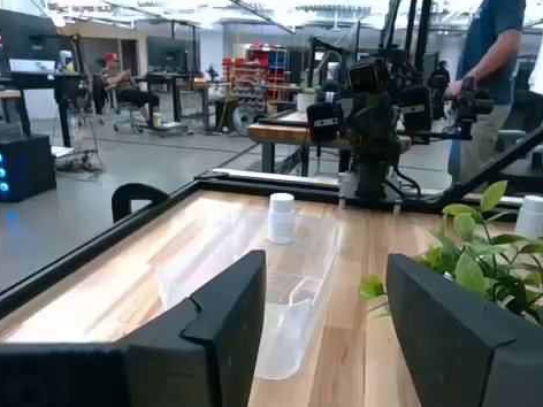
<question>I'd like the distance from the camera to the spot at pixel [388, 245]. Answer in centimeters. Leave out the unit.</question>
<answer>57.9</answer>
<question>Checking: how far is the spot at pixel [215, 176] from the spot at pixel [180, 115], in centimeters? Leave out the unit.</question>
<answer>398.9</answer>
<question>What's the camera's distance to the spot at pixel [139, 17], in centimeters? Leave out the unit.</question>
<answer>448.0</answer>
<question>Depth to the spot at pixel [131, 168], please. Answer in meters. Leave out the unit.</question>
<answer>3.471</answer>
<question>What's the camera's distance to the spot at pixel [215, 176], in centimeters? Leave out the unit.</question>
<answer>86.8</answer>
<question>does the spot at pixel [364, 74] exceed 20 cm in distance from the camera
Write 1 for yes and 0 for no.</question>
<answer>1</answer>
